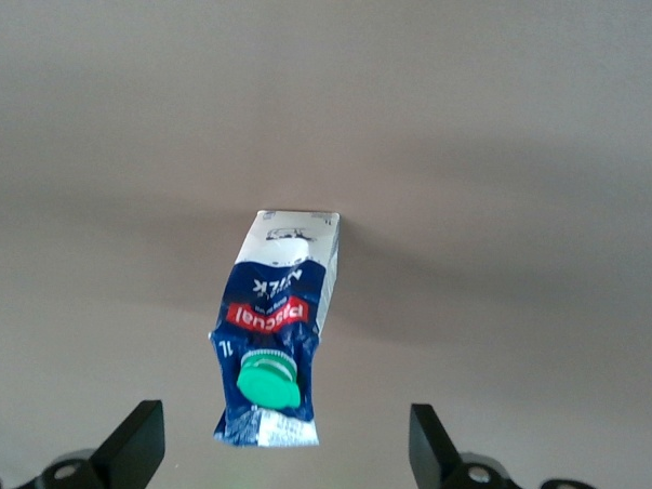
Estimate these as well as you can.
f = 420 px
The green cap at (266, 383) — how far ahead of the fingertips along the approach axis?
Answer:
About 2 inches
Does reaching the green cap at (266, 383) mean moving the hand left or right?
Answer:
Left
